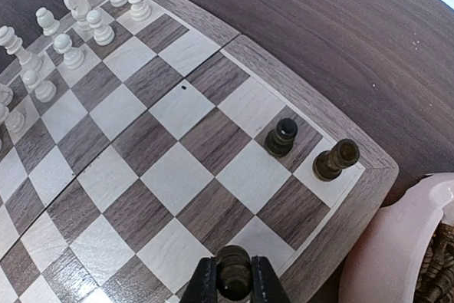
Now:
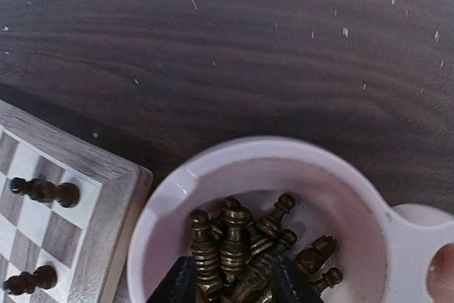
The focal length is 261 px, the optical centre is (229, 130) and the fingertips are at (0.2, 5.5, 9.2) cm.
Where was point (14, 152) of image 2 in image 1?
[239, 84]
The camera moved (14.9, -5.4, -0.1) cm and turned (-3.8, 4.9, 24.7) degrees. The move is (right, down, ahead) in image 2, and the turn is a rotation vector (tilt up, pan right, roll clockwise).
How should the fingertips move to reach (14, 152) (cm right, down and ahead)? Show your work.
Same point in image 1: (239, 84)
Lens distortion: too large to triangulate
Depth by eye ≈ 15.9 cm
Right of the camera ≈ -17.2 cm
Down from the camera ≈ 1.7 cm
Offset = (right, down, depth) − fingertips = (-17.2, 1.7, 15.9) − (0.2, 5.5, 9.2) = (-17.4, -3.8, 6.7) cm
Between the fingers? no
